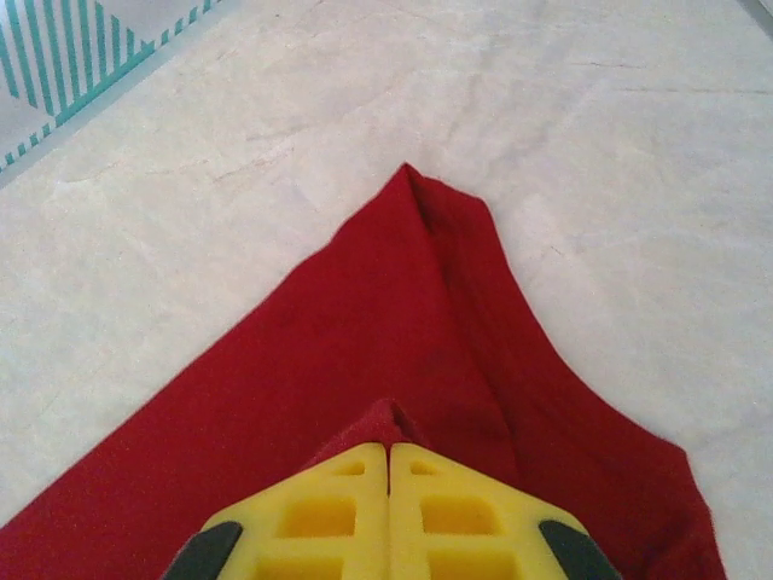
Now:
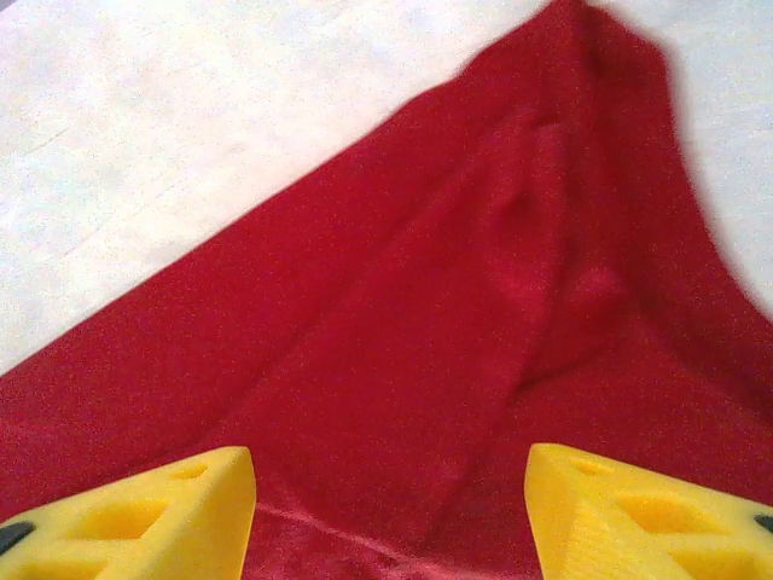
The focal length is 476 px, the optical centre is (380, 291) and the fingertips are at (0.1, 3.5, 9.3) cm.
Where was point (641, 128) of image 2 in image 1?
[481, 267]
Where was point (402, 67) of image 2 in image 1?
[289, 237]
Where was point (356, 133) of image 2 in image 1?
[261, 295]
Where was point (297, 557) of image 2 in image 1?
out of view
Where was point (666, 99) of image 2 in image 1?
[495, 241]
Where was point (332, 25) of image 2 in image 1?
[229, 210]
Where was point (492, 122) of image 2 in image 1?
[366, 275]
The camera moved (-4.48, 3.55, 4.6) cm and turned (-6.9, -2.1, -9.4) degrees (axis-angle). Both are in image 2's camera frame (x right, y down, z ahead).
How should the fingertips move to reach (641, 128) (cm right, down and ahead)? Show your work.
In image 1: (481, 267)
Lens distortion: small
With the camera's turn undone = (481, 267) rotated by (6.9, 2.1, 9.4) degrees = (508, 227)
Shift in x = 508 - 641 = -133 px
Pixels from centre = 508 - 380 = 128 px
Depth = (focal length * move right - pixels from centre * move ahead) / shift = (476 * (-4.48) - 128 * 4.6) / (-133) = (-2132.48 - 588.8) / (-133) = -2721.28 / (-133) = 20.5 cm
Right of the camera ≈ 11.4 cm
Down from the camera ≈ -7.1 cm
Offset = (right, down, depth) - fingertips = (11.4, -7.1, 20.5) - (0.1, 3.5, 9.3) = (11.3, -10.6, 11.2) cm
Would the fingertips close on that exact spot? no
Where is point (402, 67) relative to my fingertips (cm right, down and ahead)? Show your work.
In image 1: (289, 237)
Lens distortion: small
With the camera's turn undone = (289, 237) rotated by (6.9, 2.1, 9.4) degrees = (320, 166)
Shift in y = 166 - 67 = 99 px
Pixels from centre = 166 - 291 = -125 px
Depth = (focal length * move down - pixels from centre * move ahead) / shift = (476 * 3.55 - (-125) * 4.6) / 99 = (1689.8 - (-575)) / 99 = 2264.8 / 99 = 22.9 cm
Right of the camera = (x - centre x) * depth / focal length = (402 - 380) * 22.9 / 476 = 1.1 cm
Down from the camera = (y - centre y) * depth / focal length = (67 - 291) * 22.9 / 476 = -10.8 cm
Offset = (right, down, depth) - fingertips = (1.1, -10.8, 22.9) - (0.1, 3.5, 9.3) = (1.0, -14.3, 13.6) cm
Would the fingertips close on that exact spot? no
